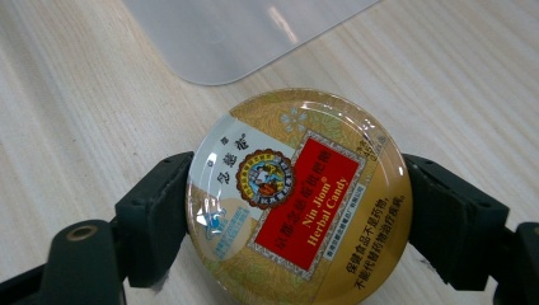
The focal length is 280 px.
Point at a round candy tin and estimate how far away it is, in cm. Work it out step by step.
Pixel: (300, 192)
Endpoints: (188, 196), (411, 196)
Span in the image = 411 - 188 = 223 px
Real span ≈ 6.2 cm
Distance from the camera = focal length * real span / span in the image = 280 * 6.2 / 223 = 7.8 cm
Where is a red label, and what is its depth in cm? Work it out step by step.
Pixel: (293, 231)
Endpoints: (281, 255), (336, 151)
Span in the image = sqrt((336 - 281)^2 + (255 - 151)^2) = 118 px
Real span ≈ 3.2 cm
Distance from the camera = focal length * real span / span in the image = 280 * 3.2 / 118 = 7.6 cm
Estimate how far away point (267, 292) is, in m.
0.07
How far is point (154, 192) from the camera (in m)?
0.07
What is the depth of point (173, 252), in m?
0.07
